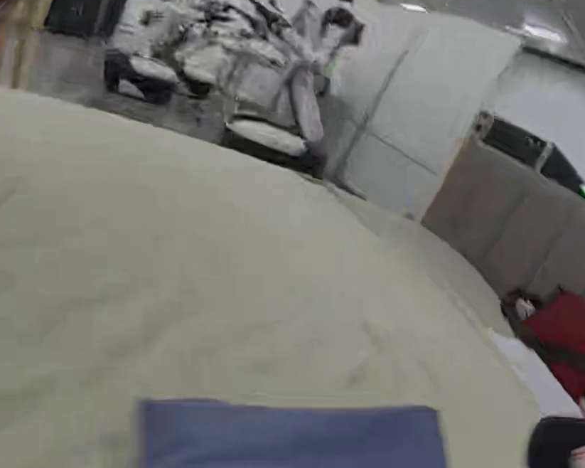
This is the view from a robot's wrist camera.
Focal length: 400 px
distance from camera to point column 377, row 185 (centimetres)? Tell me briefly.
Point column 377, row 185 sits 326.6 centimetres from the camera.
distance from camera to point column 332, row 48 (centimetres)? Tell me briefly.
Point column 332, row 48 sits 235.6 centimetres from the camera.
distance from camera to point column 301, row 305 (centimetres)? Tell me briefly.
Point column 301, row 305 sits 47.0 centimetres from the camera.
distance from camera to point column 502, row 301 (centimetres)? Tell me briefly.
Point column 502, row 301 sits 87.8 centimetres from the camera.
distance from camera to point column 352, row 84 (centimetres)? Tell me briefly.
Point column 352, row 84 sits 371.0 centimetres from the camera.
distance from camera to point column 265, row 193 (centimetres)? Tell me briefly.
Point column 265, row 193 sits 82.4 centimetres from the camera.
